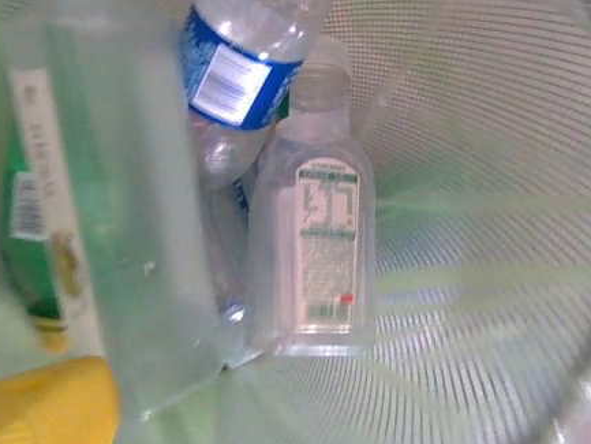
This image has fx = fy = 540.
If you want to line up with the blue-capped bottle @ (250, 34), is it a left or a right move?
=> left
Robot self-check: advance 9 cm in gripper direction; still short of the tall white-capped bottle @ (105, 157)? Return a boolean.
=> true
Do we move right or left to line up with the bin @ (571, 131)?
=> right
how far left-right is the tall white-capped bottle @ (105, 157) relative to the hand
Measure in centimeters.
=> left 9.7 cm
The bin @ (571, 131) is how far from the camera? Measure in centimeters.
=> 19.7 cm
